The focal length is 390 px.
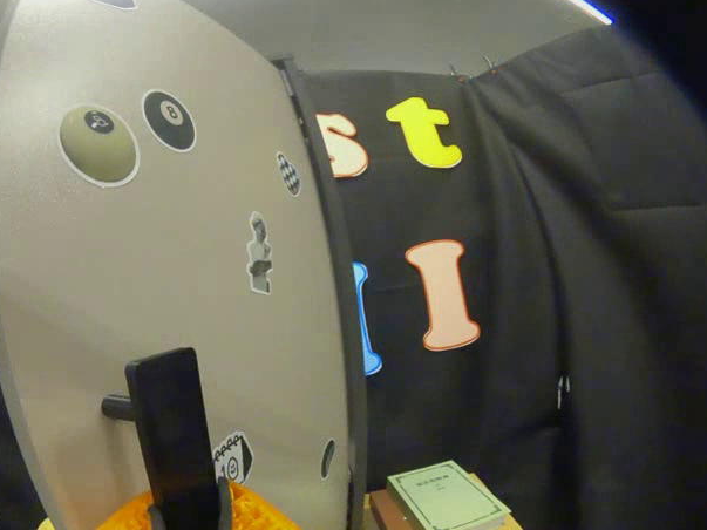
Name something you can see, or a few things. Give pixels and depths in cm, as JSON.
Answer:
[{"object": "cabinet door", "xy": [151, 289], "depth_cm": 14.3}, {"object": "black door handle", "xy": [175, 453], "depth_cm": 9.7}]

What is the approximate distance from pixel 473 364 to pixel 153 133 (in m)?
0.976

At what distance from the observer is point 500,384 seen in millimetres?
960

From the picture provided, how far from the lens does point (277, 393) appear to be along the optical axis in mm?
242

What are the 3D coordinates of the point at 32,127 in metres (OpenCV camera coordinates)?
(-0.109, -0.069, 0.095)

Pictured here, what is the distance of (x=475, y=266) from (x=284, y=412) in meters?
0.859

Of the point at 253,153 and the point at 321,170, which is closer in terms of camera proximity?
the point at 253,153

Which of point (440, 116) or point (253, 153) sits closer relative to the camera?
point (253, 153)

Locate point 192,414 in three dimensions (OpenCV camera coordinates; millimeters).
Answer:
(-53, 58, 110)

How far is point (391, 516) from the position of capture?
1.953ft

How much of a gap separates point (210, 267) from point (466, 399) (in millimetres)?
940

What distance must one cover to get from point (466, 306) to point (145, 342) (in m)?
0.936

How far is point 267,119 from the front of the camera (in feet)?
1.075

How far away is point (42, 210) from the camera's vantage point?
3.79 inches

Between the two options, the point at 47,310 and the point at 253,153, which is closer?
the point at 47,310

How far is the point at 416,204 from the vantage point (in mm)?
1000

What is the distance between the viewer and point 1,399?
0.543 m

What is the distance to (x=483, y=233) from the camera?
3.372 ft
